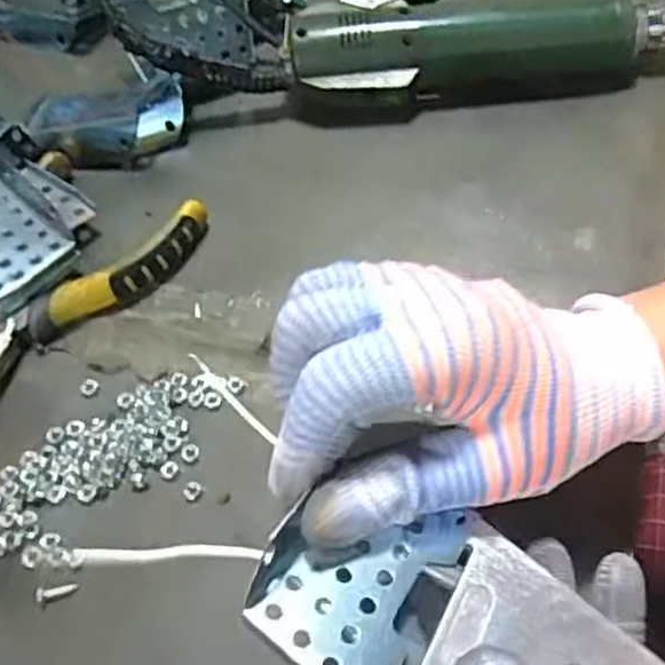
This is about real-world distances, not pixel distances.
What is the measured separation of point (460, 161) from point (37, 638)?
283mm

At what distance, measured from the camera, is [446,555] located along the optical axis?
0.737ft

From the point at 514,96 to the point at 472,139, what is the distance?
0.040 metres

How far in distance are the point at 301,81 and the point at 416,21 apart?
67 millimetres

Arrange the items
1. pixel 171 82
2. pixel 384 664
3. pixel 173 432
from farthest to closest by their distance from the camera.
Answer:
pixel 171 82 > pixel 173 432 > pixel 384 664

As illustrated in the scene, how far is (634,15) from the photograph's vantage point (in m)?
0.393

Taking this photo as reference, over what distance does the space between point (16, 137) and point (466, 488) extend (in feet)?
1.042

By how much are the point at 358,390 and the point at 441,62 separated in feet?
0.852

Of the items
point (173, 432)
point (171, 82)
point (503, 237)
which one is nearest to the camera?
point (173, 432)

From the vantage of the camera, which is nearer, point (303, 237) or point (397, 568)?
point (397, 568)

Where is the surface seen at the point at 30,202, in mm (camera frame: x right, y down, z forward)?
(-138, -60, 389)

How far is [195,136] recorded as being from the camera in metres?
0.425

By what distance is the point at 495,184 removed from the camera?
378 millimetres

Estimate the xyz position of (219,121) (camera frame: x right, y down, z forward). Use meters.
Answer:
(-0.057, -0.112, 0.431)

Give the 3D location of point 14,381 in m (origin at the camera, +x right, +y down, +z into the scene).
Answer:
(-0.136, 0.023, 0.357)

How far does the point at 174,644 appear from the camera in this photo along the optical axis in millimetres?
282

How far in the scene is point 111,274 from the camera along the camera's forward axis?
367 mm

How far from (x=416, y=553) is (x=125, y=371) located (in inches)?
6.96

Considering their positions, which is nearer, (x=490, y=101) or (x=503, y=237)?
(x=503, y=237)

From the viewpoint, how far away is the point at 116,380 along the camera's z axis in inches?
13.68

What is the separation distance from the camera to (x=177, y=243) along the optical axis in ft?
1.229

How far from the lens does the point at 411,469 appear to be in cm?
21.6

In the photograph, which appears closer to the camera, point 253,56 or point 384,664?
point 384,664
